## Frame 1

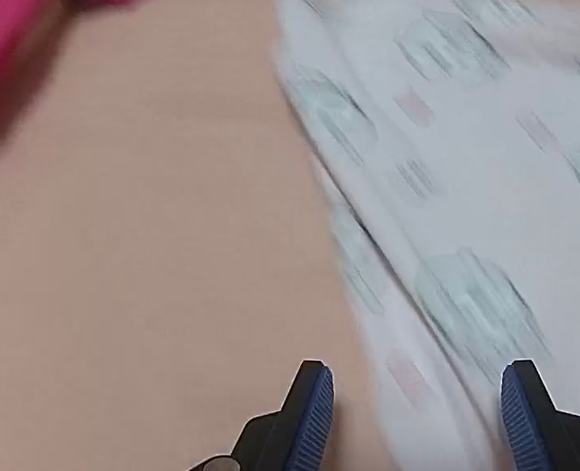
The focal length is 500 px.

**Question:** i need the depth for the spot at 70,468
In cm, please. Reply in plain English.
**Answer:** Around 14.8 cm.

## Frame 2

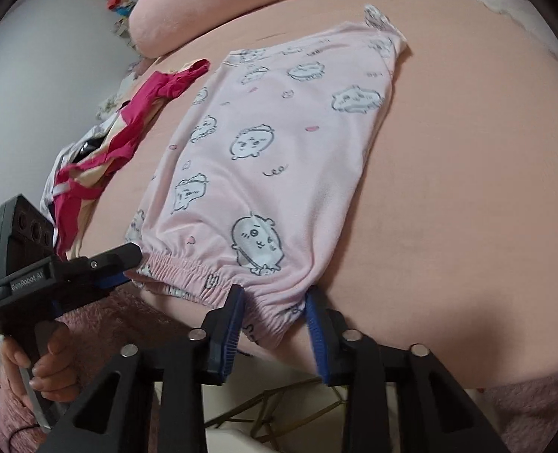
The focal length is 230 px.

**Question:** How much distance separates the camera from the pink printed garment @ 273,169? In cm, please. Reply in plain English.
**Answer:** It's 16.1 cm away.

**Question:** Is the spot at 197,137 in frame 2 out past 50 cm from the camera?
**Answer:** No.

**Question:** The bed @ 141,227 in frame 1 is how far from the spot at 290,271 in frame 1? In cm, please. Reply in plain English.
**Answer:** About 6.3 cm, straight-line.

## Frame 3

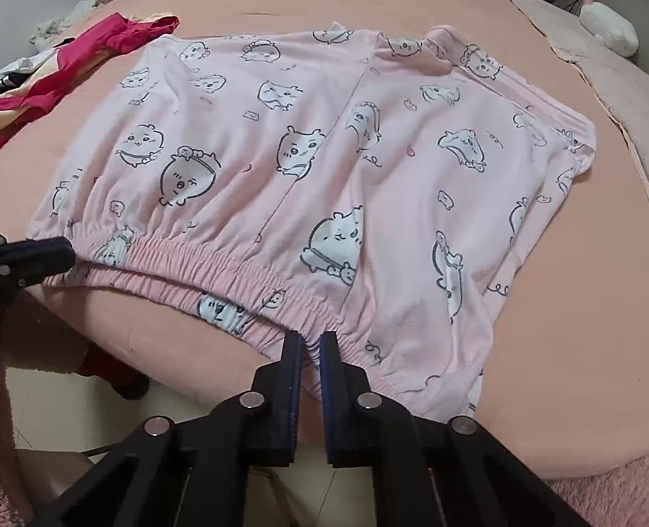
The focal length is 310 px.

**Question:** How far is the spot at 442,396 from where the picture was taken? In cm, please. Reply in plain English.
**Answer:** That's 12.7 cm.

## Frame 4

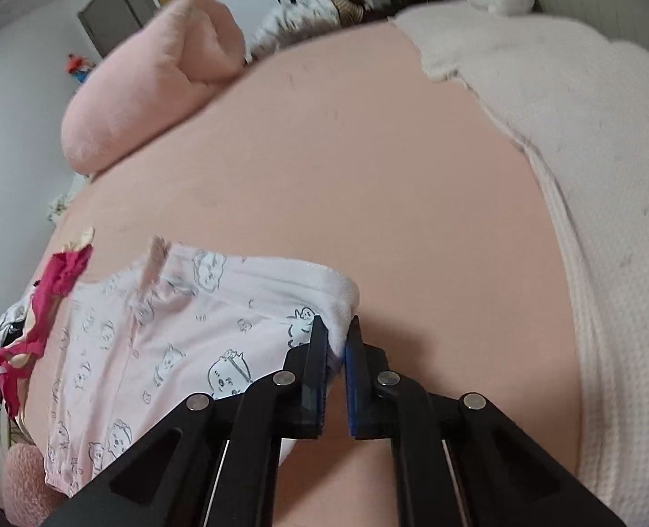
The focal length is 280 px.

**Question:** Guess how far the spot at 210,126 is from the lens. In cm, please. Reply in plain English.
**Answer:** About 58.7 cm from the camera.

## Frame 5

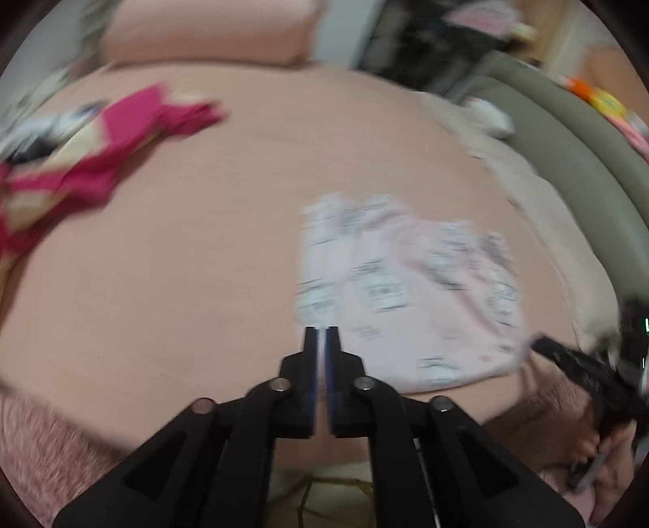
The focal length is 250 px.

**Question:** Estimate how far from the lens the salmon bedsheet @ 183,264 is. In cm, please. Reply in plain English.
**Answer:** Close to 18.9 cm.

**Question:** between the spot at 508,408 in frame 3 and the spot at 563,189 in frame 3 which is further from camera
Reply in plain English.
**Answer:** The spot at 563,189 in frame 3, by depth.

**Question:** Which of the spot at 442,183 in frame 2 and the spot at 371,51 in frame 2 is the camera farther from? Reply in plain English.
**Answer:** I think the spot at 371,51 in frame 2.

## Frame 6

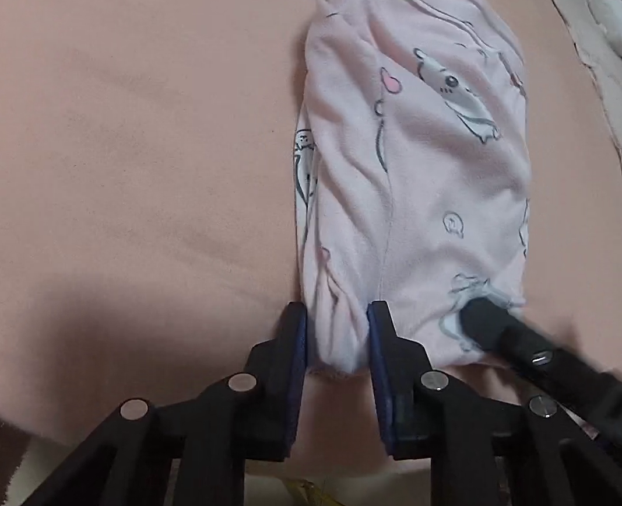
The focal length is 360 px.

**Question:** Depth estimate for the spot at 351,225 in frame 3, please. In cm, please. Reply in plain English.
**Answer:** The spot at 351,225 in frame 3 sits about 16.1 cm away.

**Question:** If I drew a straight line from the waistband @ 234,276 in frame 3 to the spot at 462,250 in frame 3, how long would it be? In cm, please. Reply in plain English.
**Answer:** Estimated: 12.4 cm.

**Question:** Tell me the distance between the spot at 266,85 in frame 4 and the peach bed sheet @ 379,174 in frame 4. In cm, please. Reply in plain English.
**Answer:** Best guess: 54.9 cm.

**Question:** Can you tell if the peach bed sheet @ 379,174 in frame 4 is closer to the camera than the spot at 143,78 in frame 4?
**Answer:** Yes.

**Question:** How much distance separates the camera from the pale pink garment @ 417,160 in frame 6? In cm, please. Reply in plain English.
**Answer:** 13.1 cm from the camera.

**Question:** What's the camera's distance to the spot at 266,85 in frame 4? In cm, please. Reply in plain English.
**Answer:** Roughly 61.9 cm.

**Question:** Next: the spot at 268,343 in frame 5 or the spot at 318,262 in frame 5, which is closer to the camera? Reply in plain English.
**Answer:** It looks like the spot at 268,343 in frame 5 is nearer.

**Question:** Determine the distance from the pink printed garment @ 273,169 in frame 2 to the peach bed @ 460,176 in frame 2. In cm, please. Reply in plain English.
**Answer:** About 13.1 cm apart.

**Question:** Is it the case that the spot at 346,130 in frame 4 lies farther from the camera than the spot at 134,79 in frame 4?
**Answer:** No.

